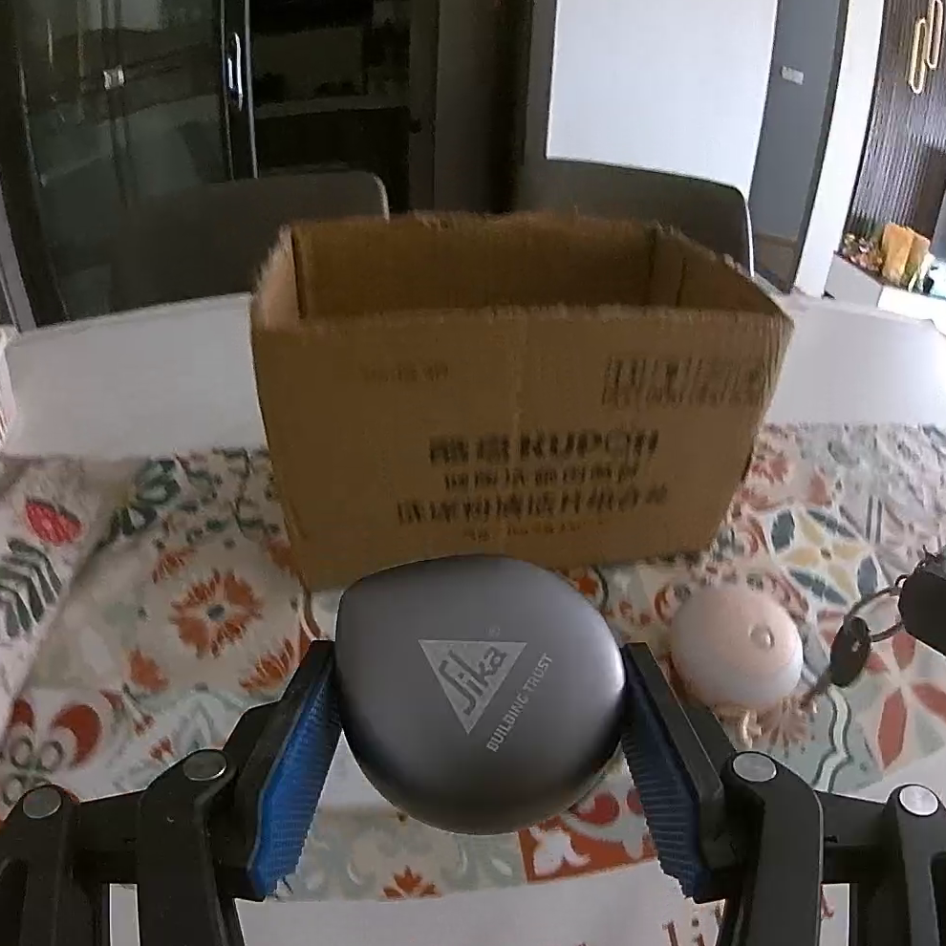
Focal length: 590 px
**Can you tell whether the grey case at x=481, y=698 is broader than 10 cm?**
Nope.

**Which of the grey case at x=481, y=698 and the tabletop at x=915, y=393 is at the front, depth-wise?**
The grey case.

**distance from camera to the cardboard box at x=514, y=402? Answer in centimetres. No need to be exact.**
23 cm.

